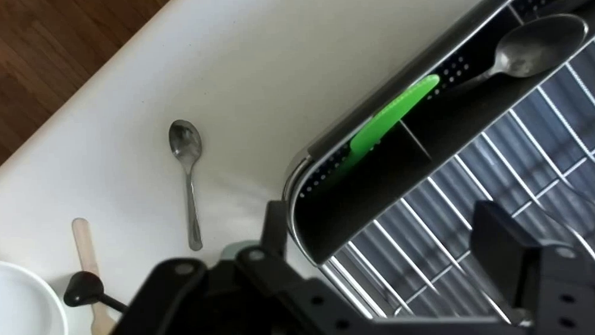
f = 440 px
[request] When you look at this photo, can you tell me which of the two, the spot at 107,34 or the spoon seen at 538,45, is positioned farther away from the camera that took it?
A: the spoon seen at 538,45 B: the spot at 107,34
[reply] B
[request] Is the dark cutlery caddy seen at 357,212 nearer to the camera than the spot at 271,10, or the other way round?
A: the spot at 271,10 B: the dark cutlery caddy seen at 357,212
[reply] B
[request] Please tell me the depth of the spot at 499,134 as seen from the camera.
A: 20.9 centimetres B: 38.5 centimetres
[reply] B
